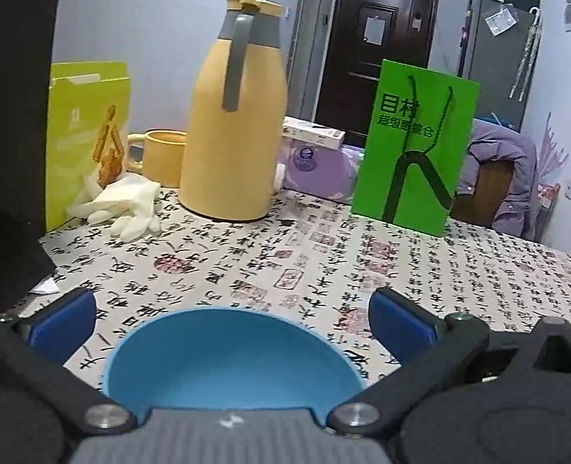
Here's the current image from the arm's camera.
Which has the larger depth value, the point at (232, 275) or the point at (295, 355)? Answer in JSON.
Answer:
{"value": "point at (232, 275)"}
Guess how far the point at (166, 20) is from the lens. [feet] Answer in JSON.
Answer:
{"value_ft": 9.3}
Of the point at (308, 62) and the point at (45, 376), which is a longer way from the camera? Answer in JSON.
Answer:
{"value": "point at (308, 62)"}
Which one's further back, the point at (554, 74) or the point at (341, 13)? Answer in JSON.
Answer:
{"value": "point at (341, 13)"}
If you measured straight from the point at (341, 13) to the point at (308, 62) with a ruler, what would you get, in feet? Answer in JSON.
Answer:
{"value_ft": 2.9}
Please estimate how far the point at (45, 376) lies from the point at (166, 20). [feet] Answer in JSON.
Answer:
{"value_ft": 10.9}
